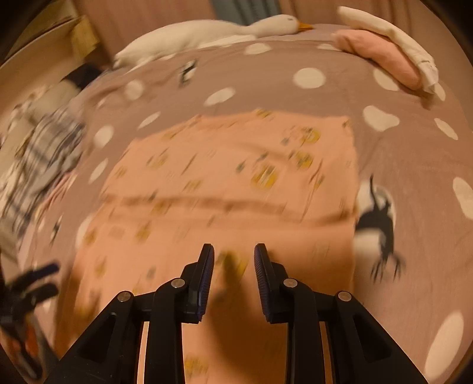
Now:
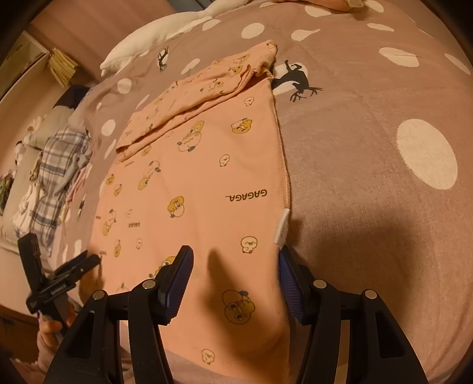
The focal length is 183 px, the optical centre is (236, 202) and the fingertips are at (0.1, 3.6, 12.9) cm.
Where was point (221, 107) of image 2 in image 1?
[277, 239]
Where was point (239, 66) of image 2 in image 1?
[305, 155]
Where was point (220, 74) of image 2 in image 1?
[270, 148]
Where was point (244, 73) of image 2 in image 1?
[313, 179]
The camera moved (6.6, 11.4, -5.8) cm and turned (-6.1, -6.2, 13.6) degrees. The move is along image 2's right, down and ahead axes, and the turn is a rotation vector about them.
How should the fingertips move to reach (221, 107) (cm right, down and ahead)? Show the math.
In image 1: (277, 239)
Lens distortion: too large to triangulate
Depth by eye: about 19.2 cm
Right of the camera: about -1.7 cm
Down from the camera: about -11.1 cm
Offset = (right, down, depth) - fingertips = (-1.7, -11.1, 19.2) - (0.1, 3.6, 12.9) = (-1.8, -14.7, 6.3) cm
Is that point where the fingertips would close? no
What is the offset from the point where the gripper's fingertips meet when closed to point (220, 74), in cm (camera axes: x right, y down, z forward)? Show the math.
In image 1: (270, 148)
Lens distortion: too large to triangulate
Depth by eye: about 22.8 cm
Right of the camera: about -2.4 cm
Down from the camera: about -19.7 cm
Offset = (right, down, depth) - fingertips = (-2.4, -19.7, 22.8) - (0.1, 3.6, 12.9) = (-2.5, -23.3, 9.9) cm
Is that point where the fingertips would close? no
